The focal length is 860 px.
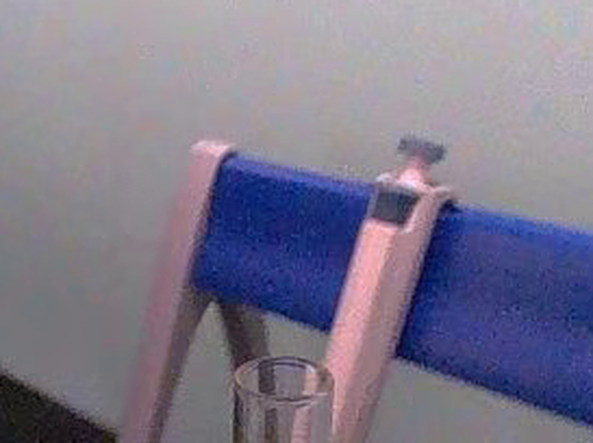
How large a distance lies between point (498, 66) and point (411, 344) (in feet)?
0.554

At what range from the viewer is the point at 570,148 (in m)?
0.434

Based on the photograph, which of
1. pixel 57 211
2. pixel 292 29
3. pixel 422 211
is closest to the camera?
pixel 422 211

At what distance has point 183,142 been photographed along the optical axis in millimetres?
592

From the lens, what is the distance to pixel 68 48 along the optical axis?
0.648 m

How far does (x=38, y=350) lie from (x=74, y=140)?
202mm

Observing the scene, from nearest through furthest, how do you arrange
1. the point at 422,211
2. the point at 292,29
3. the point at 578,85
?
the point at 422,211
the point at 578,85
the point at 292,29

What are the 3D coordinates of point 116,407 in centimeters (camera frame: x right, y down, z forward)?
(-14.7, 15.2, 68.3)

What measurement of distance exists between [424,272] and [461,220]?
0.026m

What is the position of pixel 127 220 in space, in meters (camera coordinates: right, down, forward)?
(-0.128, -0.001, 0.642)

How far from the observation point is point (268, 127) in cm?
54.5

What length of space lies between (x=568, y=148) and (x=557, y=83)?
0.032 metres

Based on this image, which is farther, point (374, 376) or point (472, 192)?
point (472, 192)

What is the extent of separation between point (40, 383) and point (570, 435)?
47.2 centimetres

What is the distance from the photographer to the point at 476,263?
344 millimetres

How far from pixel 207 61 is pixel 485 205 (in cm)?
21.2

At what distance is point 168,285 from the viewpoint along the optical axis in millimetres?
431

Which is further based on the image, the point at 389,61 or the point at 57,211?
the point at 57,211

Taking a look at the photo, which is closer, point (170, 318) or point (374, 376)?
point (374, 376)

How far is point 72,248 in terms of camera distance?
686 mm

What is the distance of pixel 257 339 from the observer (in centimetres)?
48.5

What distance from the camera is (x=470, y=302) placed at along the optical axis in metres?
0.344

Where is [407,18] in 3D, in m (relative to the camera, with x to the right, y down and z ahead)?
(0.059, -0.110, 0.475)
